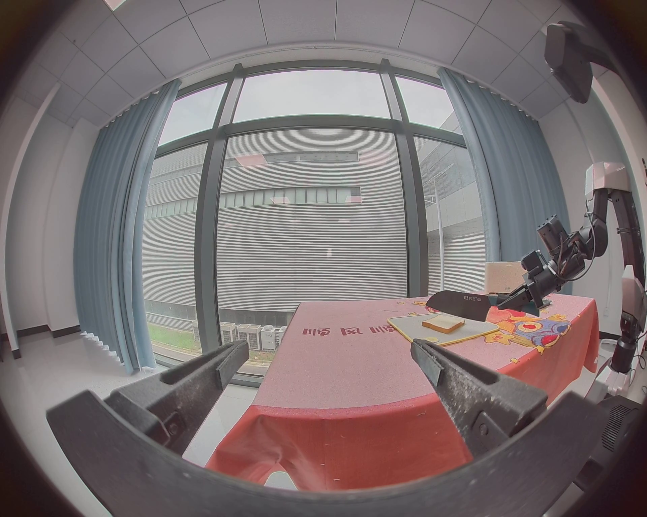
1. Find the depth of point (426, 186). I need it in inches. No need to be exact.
The depth is 47 in.
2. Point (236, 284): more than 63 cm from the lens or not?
yes
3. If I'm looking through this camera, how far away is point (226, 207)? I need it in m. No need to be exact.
It's 1.22 m away.
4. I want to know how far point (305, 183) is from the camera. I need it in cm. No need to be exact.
It's 122 cm away.
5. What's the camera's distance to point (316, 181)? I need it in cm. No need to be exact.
Roughly 122 cm.
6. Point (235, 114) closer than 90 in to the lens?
yes
